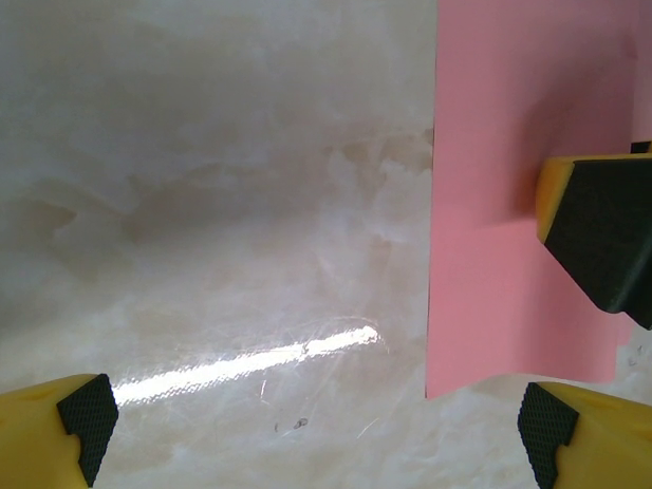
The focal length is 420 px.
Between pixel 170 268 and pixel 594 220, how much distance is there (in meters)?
0.15

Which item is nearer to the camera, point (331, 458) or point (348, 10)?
point (348, 10)

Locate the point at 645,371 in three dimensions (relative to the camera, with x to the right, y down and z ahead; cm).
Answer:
(21.2, 8.4, 27.9)

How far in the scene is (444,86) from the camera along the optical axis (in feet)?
0.53

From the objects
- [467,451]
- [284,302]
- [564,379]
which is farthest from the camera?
[564,379]

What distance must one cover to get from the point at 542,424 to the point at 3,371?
0.438 ft

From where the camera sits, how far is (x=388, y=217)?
15.9cm

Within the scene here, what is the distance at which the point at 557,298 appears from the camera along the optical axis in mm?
219

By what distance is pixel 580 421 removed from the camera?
2.96 inches

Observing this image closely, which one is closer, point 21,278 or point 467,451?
point 21,278

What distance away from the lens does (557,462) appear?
0.08m

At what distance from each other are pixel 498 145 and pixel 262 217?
0.361 ft

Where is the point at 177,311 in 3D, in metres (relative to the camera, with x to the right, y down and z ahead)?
(-0.046, 0.021, 0.127)

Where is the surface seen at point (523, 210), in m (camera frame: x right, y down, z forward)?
(0.092, -0.016, 0.195)

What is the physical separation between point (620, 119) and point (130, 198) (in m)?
0.24

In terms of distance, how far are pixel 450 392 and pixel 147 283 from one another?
143 mm

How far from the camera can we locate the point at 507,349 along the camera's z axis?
20.7 centimetres

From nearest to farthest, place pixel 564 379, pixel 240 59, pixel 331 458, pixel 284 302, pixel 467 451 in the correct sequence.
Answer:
pixel 240 59 → pixel 284 302 → pixel 331 458 → pixel 467 451 → pixel 564 379

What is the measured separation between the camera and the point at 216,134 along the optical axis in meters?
0.12

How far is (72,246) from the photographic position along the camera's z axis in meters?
0.11

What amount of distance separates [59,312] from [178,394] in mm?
44

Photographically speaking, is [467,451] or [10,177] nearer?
[10,177]

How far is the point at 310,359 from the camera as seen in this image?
15.3cm
